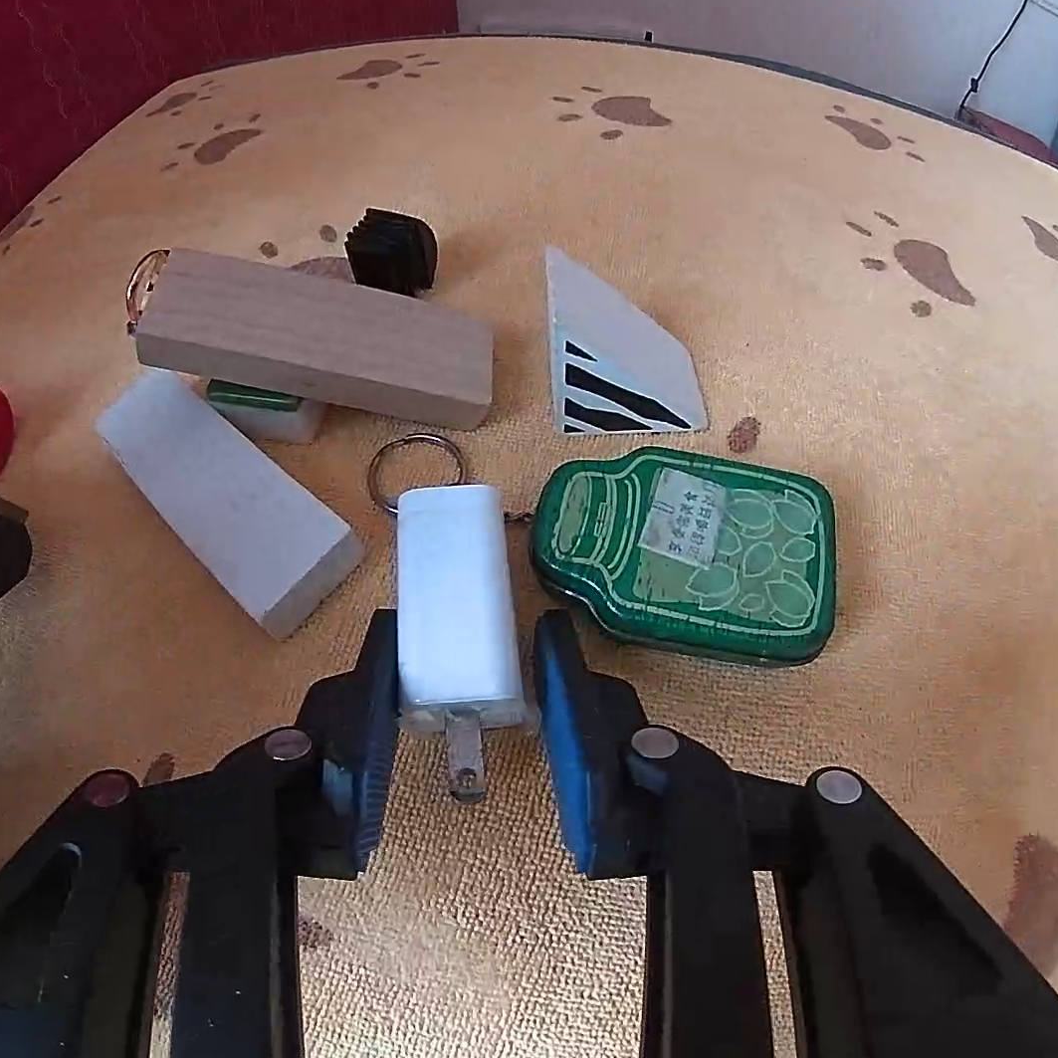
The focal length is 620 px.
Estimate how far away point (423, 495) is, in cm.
11.7
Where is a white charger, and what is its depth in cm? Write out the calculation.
Pixel: (458, 614)
Opposite edges: (398, 646), (516, 640)
Apparent size = √((516 − 398)² + (646 − 640)²) = 118 px
Real size ≈ 2.0 cm
Depth = focal length × real size / apparent size = 620 × 2.0 / 118 = 10.5 cm
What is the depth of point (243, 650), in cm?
13.2
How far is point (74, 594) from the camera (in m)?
0.14
